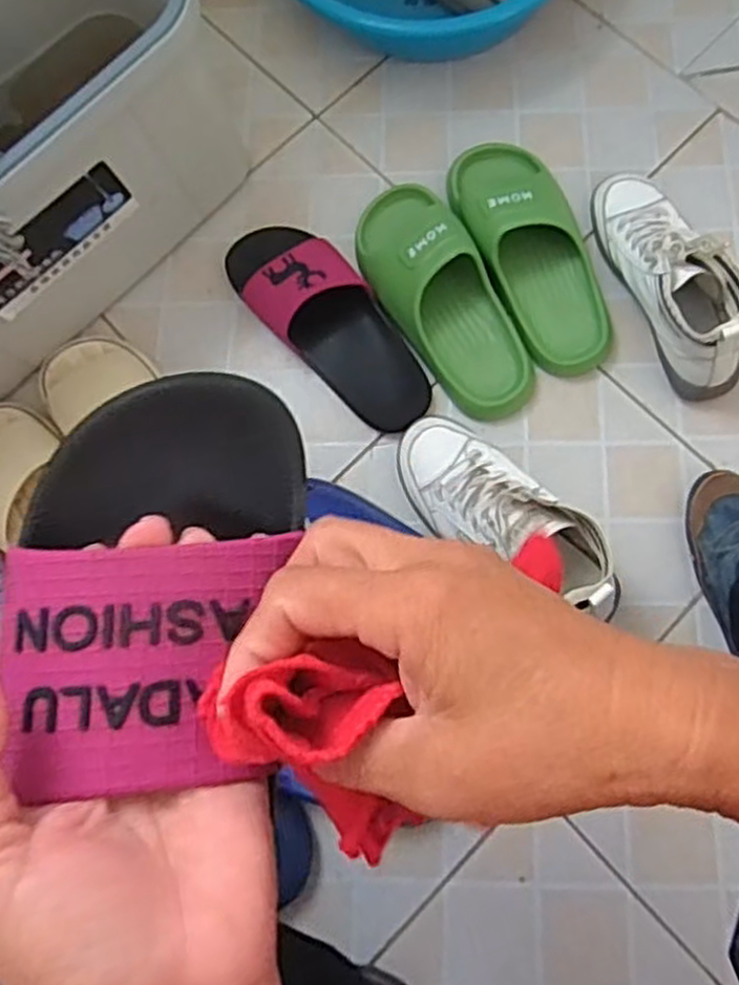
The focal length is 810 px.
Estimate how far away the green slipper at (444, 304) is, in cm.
75.7
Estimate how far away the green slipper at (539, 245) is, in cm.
77.3
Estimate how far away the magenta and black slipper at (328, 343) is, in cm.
75.8
